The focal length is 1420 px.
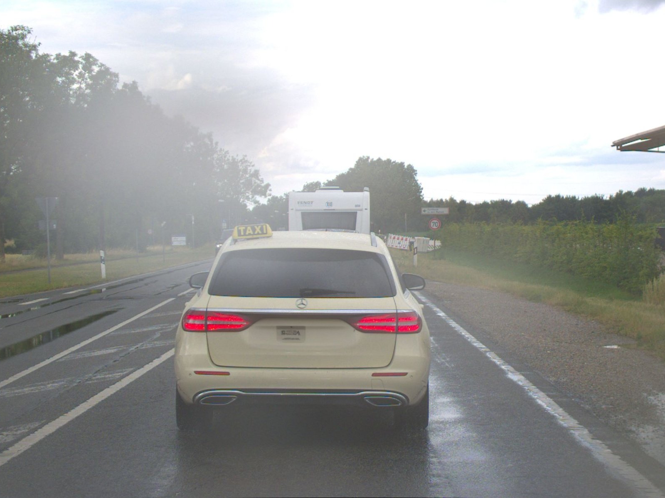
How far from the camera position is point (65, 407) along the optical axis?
1190cm

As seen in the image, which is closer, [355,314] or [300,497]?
[300,497]

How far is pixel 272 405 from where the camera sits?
936 cm

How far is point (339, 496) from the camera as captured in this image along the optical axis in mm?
8162

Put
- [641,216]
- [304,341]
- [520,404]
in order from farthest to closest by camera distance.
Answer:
[641,216] > [520,404] > [304,341]

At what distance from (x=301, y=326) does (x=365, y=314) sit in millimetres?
428

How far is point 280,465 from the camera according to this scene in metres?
9.24

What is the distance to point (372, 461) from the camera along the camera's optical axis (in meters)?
9.27

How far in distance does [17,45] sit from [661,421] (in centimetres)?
6736

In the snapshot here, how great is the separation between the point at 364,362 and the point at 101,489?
1.98m

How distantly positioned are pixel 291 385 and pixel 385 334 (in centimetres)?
72

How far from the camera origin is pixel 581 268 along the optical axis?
46077 mm

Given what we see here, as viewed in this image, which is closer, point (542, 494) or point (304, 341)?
point (542, 494)

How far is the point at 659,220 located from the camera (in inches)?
1390

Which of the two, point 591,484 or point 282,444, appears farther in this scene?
point 282,444

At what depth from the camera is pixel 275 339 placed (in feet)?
30.8

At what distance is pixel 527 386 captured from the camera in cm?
1335

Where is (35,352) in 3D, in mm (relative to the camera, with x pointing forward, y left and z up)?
(17524, 3644, -1266)

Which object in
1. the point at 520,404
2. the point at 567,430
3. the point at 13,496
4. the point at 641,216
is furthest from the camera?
the point at 641,216

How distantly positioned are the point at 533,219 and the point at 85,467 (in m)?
52.2

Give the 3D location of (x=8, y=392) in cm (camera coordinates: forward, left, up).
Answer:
(1345, 305, -134)

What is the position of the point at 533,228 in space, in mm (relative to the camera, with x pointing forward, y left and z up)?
(58453, -8236, 844)

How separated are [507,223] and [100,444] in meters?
60.0
